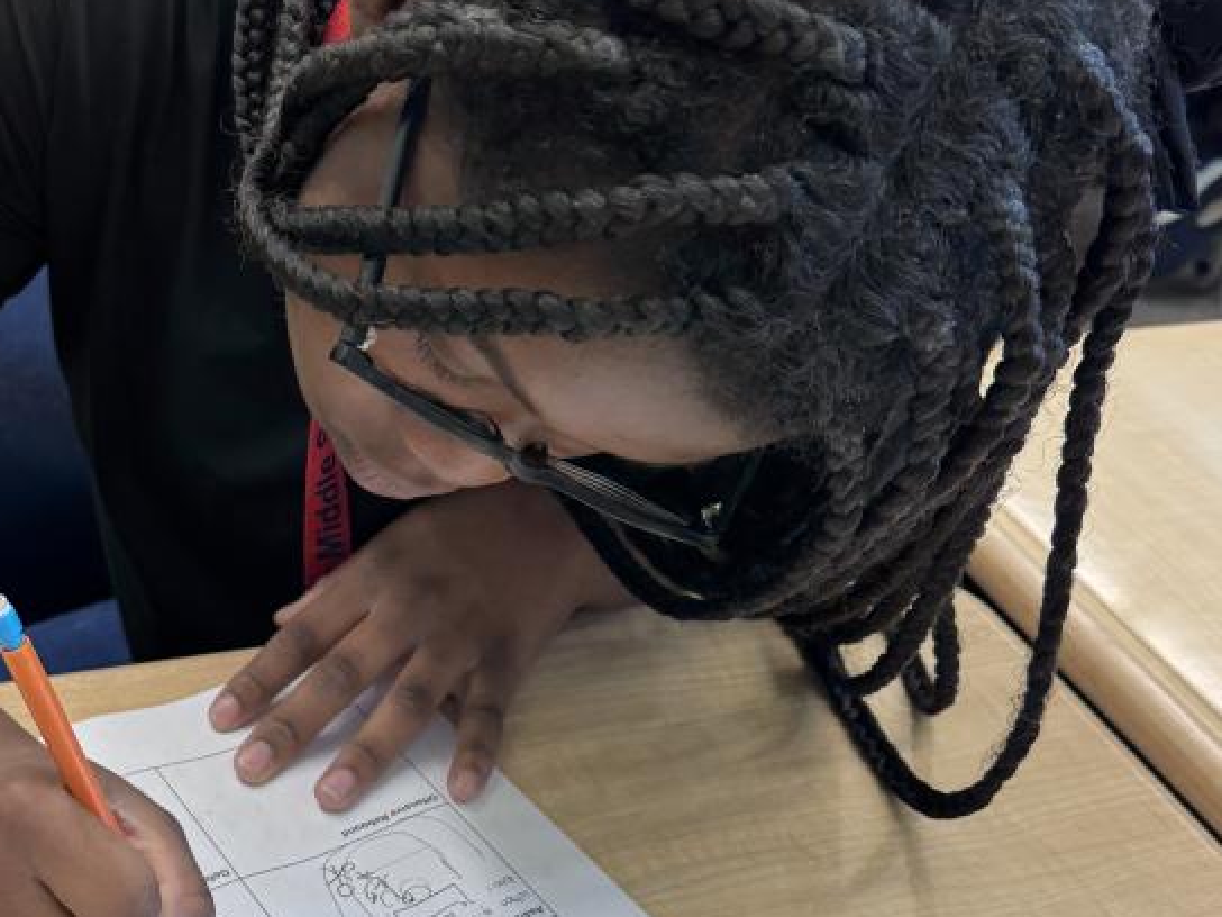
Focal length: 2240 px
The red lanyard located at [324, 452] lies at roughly seventy-eight centimetres from the camera.
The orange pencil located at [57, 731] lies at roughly fifty-nine centimetres from the camera.
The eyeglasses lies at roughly sixty-one centimetres from the camera.
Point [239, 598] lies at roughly eighty-eight centimetres from the camera.
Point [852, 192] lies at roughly fifty-two centimetres from the camera.
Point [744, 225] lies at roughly fifty-two centimetres from the camera.
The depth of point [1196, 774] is seventy-three centimetres.
